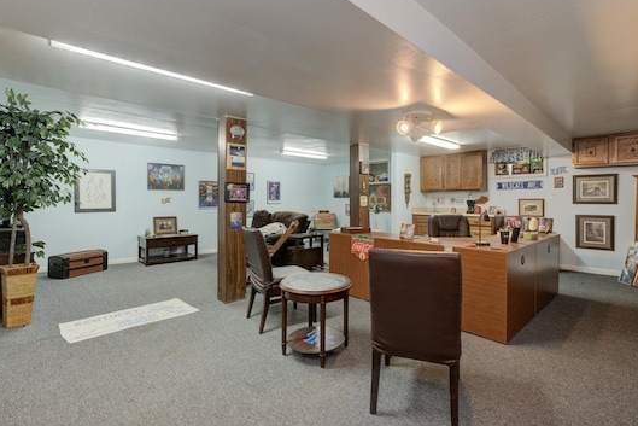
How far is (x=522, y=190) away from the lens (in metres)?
6.17

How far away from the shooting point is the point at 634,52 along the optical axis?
85.6 inches

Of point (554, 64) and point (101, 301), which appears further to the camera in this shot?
point (101, 301)

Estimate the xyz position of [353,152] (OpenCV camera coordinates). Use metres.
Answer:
(0.61, -1.03, 5.33)

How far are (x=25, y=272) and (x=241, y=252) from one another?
2.14 meters

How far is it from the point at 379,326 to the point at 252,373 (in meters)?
1.12

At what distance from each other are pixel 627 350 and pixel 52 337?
5.20 metres

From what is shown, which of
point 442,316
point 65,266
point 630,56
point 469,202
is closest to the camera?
point 442,316

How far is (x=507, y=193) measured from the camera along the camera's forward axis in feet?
20.9

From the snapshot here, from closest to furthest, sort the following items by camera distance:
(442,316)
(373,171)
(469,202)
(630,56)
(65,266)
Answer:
(442,316) → (630,56) → (65,266) → (469,202) → (373,171)

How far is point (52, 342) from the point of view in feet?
10.1

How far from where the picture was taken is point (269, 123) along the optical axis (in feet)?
14.9

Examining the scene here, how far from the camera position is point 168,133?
5609mm

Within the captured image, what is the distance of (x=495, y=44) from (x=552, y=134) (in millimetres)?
2782

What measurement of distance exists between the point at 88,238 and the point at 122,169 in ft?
4.77

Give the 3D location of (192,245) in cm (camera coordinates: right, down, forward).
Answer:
(-283, 72, 744)

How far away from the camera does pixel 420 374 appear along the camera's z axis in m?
2.39

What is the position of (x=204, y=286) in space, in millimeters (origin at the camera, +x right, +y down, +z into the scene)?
(-1672, 1078, 4875)

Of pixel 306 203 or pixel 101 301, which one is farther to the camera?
pixel 306 203

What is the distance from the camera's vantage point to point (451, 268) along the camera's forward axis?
1698 millimetres

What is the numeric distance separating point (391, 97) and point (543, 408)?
102 inches

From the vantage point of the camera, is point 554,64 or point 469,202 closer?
point 554,64

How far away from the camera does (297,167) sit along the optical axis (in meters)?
9.39
